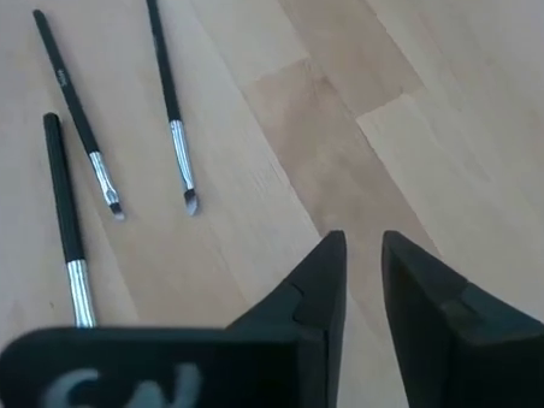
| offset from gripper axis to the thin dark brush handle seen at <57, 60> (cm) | left by 16.6 / up by 4.8 |
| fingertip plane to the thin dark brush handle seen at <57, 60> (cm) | 13.6 |
